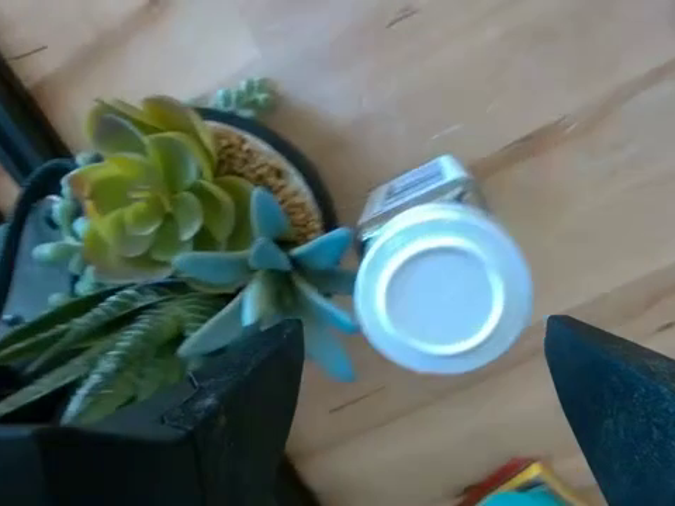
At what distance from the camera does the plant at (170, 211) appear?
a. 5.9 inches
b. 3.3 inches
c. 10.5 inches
a
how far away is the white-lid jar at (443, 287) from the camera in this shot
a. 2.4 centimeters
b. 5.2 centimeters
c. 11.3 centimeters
c
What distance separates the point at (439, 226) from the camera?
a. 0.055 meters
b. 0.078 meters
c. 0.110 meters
c
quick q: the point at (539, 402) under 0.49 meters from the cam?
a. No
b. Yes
b
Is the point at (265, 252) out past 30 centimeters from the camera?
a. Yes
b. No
b
